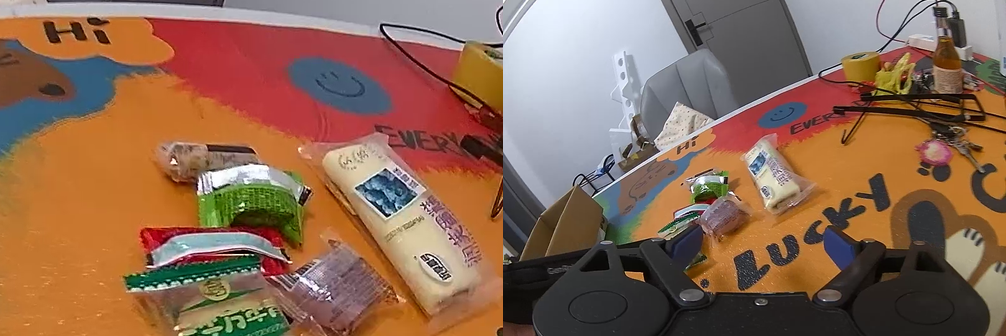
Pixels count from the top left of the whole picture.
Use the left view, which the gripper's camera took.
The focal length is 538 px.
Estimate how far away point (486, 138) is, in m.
0.445
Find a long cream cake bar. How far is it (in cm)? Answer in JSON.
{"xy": [411, 226], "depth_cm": 28.0}
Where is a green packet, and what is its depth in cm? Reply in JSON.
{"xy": [252, 199], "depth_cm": 26.6}
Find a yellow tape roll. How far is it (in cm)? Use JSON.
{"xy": [493, 74], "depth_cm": 46.5}
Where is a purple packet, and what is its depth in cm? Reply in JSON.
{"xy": [335, 288], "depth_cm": 23.3}
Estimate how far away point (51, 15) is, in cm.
41.9
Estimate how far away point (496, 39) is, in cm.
89.0
